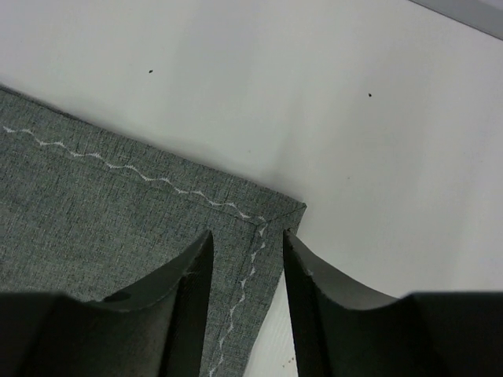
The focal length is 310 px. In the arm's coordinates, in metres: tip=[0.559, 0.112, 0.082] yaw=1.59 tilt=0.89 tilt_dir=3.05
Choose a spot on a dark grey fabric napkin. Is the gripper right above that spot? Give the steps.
Dark grey fabric napkin: at (100, 207)
Where the gripper would land: (234, 220)
Offset right in the picture ≈ -0.088 m
Offset up in the picture ≈ 0.011 m
Picture right, in the arm's axes = (cos(yaw), sin(yaw)) = (cos(1.59), sin(1.59)) = (-0.019, 1.000)
Picture up, in the arm's axes = (-sin(yaw), cos(yaw)) = (-1.000, -0.019)
Move = offset right × picture right + offset up × picture up = -0.088 × (-0.019, 1.000) + 0.011 × (-1.000, -0.019) = (-0.009, -0.088) m
New position = tip + move = (0.559, 0.112) + (-0.009, -0.088) = (0.550, 0.024) m
Length of the move = √((-0.009)² + (-0.088)²) = 0.088 m
Lined up (within 0.02 m)? 0.088 ≥ 0.02, so no
